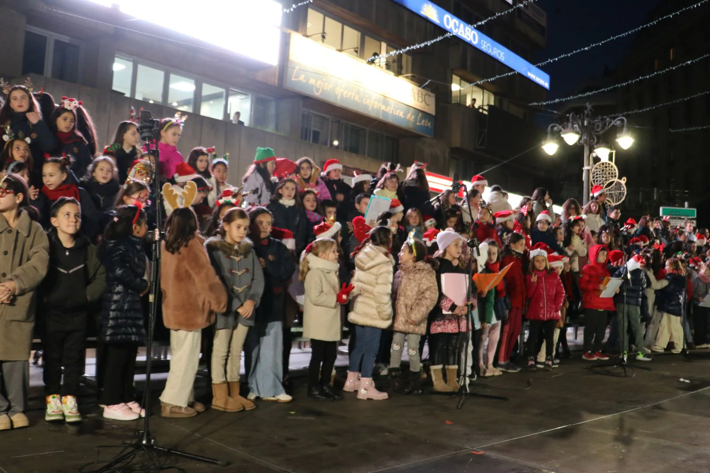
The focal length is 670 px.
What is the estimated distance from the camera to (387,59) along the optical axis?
88.6ft

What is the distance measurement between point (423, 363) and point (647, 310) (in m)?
4.92

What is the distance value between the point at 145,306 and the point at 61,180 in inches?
60.8

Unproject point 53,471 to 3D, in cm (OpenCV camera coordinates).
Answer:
(-205, 160, 462)

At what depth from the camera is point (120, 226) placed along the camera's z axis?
6.31 m

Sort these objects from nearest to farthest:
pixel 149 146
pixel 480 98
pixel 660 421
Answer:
pixel 149 146
pixel 660 421
pixel 480 98

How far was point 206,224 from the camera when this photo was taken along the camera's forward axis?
8330 millimetres

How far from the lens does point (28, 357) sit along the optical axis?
5859mm

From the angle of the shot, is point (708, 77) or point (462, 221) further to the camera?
point (708, 77)

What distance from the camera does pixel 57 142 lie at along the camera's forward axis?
7.87m

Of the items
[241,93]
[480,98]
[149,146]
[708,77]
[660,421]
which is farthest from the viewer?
[708,77]

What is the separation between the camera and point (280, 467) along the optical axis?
16.2ft

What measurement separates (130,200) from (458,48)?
1001 inches

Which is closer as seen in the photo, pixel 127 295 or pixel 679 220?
pixel 127 295

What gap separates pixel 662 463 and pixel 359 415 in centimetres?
283

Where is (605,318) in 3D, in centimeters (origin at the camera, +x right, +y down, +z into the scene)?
(438, 143, 1164)

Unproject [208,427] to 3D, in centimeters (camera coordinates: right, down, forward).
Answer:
(-131, 171, 606)

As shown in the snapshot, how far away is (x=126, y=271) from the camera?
243 inches

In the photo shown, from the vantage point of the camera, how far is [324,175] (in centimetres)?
1081

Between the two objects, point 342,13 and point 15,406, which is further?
point 342,13

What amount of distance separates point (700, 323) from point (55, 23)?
16597mm

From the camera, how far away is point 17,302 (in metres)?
5.79

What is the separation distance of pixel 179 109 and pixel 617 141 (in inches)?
469
